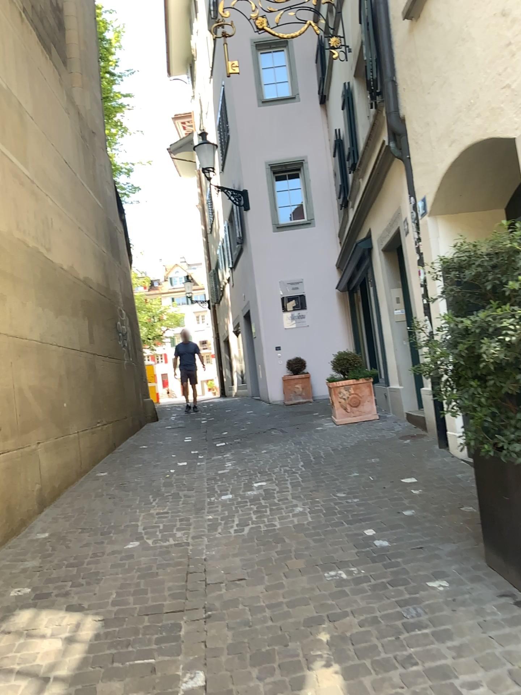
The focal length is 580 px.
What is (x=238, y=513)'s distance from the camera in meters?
4.31

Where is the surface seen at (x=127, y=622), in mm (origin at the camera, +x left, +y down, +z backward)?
(639, 1316, -2775)

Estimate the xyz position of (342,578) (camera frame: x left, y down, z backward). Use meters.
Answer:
(-0.41, 1.19, -2.97)

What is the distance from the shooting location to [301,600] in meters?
2.80

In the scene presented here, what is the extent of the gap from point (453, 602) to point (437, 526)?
0.97 meters

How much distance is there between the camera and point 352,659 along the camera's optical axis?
2.25 m

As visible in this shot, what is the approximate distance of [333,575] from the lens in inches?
119

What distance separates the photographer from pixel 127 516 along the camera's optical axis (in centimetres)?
447

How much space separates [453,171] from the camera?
441 cm

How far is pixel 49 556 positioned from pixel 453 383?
8.98ft

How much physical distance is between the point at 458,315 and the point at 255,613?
1.70 meters

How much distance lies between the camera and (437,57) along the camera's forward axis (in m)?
4.39

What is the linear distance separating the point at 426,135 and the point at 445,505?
285 cm

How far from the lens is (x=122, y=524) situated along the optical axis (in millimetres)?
4277

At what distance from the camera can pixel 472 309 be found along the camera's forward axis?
2.65 metres

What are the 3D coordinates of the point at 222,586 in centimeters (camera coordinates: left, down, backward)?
(21, 127, -307)
